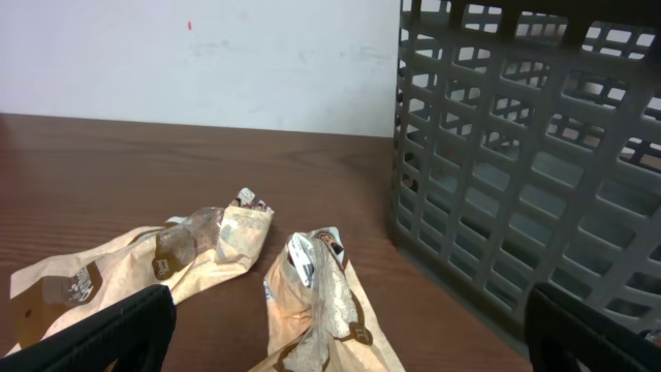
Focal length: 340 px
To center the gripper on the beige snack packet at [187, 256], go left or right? left
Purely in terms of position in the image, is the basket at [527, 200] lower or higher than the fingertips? higher
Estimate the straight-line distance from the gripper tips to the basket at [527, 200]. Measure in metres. 0.18
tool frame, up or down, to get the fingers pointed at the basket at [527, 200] down
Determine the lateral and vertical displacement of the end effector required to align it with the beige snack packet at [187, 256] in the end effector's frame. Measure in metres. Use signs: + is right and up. -0.13, -0.12
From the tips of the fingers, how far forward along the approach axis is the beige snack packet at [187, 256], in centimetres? 17
